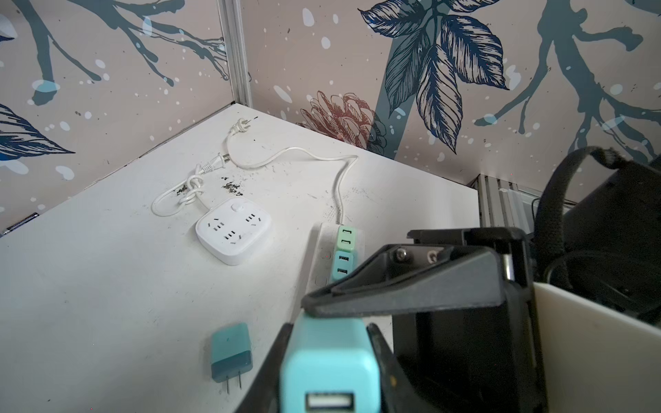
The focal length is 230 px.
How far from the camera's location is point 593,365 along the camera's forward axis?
82mm

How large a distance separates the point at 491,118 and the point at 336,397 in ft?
2.02

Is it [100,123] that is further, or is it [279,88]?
[279,88]

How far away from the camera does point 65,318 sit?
0.947ft

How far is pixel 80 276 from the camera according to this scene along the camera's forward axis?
32.3 centimetres

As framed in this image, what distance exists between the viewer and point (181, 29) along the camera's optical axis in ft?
1.72

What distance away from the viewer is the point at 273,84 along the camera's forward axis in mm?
682

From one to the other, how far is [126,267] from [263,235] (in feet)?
0.65

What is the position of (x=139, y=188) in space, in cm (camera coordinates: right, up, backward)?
(-36.0, 2.4, -44.1)

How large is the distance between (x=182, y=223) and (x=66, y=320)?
0.554 ft

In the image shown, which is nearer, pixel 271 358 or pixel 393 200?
pixel 271 358

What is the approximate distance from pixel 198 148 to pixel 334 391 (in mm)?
589

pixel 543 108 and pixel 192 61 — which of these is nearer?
pixel 543 108

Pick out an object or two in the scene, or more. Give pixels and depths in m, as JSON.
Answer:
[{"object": "pale teal plug", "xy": [327, 368], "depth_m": 0.063}, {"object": "rounded square socket", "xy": [234, 236], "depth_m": 0.361}, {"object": "scuffed white table", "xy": [107, 286], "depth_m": 0.319}, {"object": "dark teal plug", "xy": [231, 352], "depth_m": 0.266}, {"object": "white power strip", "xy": [322, 250], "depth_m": 0.365}]

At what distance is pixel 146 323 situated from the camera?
0.30 m

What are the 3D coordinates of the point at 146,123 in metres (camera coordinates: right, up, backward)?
(-0.411, 0.163, -0.523)

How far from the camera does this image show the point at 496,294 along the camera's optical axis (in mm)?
94

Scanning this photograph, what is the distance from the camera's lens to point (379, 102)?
0.59 meters
